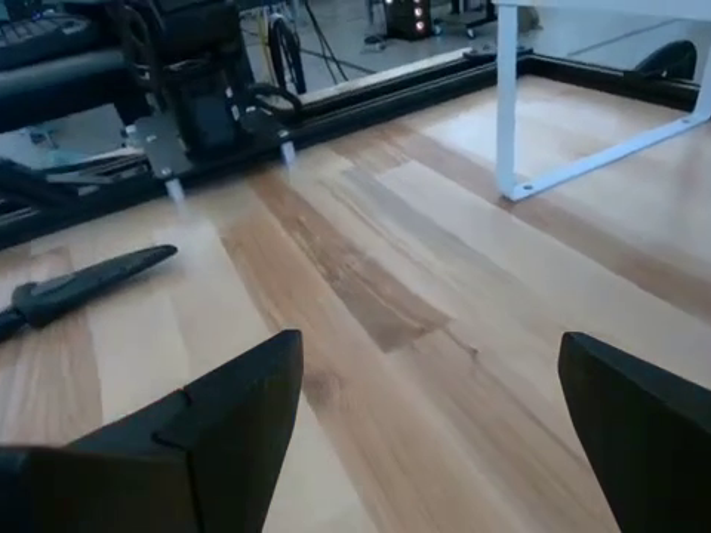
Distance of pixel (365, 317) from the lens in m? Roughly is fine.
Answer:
0.26 meters
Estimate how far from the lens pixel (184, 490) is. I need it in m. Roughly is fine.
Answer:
0.06 meters
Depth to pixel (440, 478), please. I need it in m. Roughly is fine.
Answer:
0.18 meters
